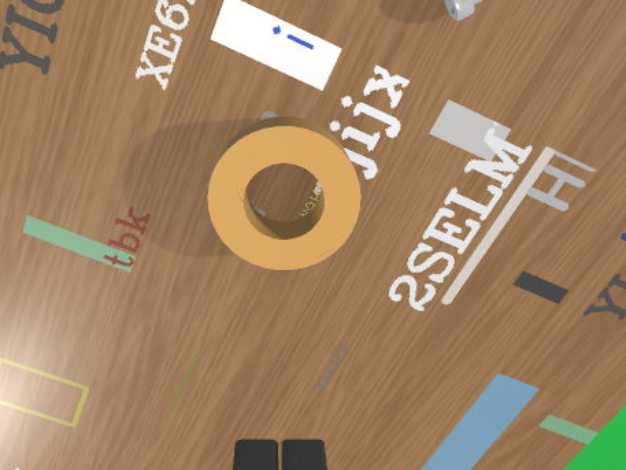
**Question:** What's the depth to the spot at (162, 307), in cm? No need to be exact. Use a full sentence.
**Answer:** Measured from the camera, the spot at (162, 307) is 23 cm away.

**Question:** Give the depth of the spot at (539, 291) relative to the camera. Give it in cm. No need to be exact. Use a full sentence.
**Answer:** The z-distance from the camera to the spot at (539, 291) is 24 cm.

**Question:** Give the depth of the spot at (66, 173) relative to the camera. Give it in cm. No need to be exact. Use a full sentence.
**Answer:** The distance between the lens and the spot at (66, 173) is 20 cm.

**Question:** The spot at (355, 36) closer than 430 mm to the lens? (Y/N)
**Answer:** Y

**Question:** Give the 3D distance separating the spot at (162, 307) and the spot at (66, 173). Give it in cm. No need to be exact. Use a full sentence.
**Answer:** Between the spot at (162, 307) and the spot at (66, 173), the distance is 8 cm.

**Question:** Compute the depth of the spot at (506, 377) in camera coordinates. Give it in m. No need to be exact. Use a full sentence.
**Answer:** The spot at (506, 377) appears at a camera distance of 0.26 m.

